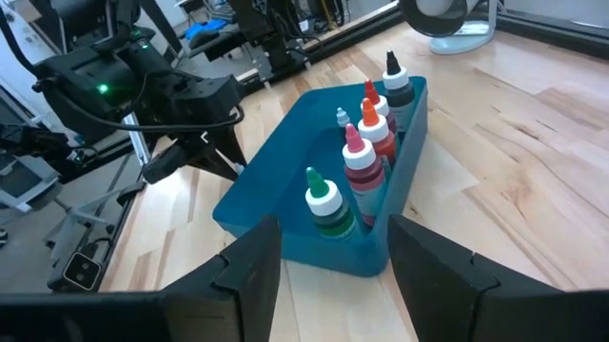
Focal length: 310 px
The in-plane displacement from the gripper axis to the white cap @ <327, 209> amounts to 6 millimetres to the right and 58 millimetres down.
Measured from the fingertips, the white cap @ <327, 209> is 137 millimetres away.
